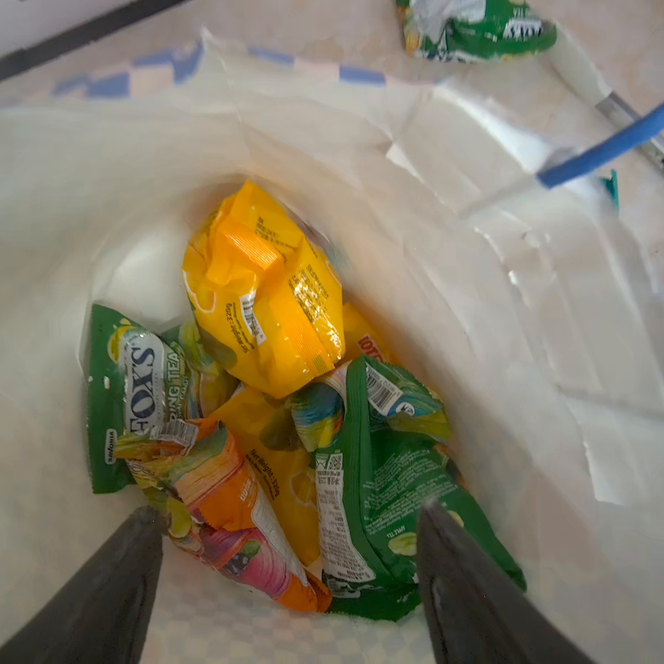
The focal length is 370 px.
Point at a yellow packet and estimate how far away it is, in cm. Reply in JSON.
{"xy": [262, 282], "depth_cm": 25.0}
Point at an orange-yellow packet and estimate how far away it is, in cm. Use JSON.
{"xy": [185, 460], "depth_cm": 24.1}
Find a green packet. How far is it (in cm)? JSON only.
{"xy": [468, 31], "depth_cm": 32.0}
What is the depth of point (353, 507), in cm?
21.5
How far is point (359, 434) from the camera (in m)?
0.230
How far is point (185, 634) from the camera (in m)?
0.199
